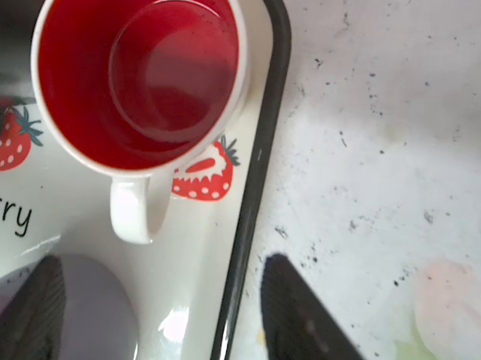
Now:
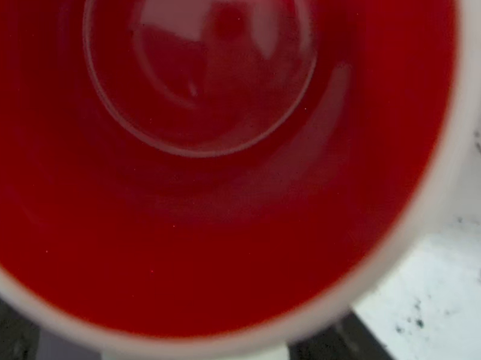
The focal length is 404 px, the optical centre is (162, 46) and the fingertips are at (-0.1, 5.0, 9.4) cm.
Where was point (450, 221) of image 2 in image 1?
[330, 190]
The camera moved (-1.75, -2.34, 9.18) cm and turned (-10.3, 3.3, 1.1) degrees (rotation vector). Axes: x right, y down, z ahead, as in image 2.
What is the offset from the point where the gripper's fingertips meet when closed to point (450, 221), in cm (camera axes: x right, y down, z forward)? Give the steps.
In image 1: (330, 190)
Lens distortion: small
Corrected for the turn = (330, 190) rotated by (10.3, -3.3, -1.1) degrees = (298, 107)
Disparity in x = 298 - 450 = -152 px
Pixels from centre = 298 - 162 = 136 px
Depth = (focal length * move right - pixels from centre * move ahead) / disparity = (404 * (-1.75) - 136 * 9.18) / (-152) = (-707 - 1248.48) / (-152) = -1955.48 / (-152) = 12.9 cm
Right of the camera ≈ 9.2 cm
Down from the camera ≈ 5.2 cm
Offset = (right, down, depth) - fingertips = (9.2, 5.2, 12.9) - (-0.1, 5.0, 9.4) = (9.3, 0.2, 3.5) cm
Would the fingertips close on that exact spot? no
